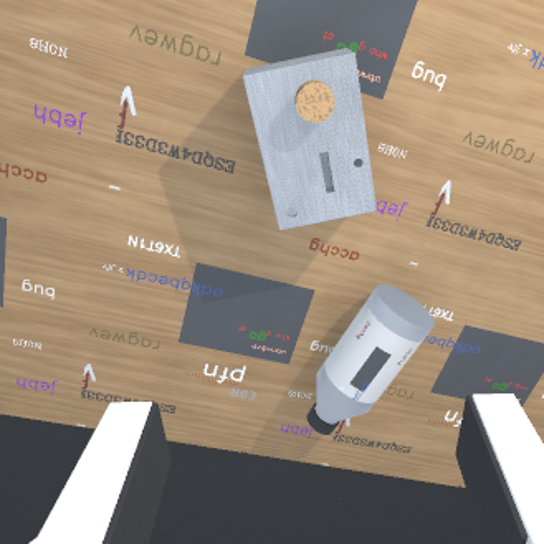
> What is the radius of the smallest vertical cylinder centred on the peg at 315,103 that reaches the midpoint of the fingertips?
4 cm.
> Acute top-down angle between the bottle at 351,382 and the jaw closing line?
60°.
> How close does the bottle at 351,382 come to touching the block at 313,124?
8 cm.
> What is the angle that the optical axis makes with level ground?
62°.
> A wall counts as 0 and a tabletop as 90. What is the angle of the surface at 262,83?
89°.
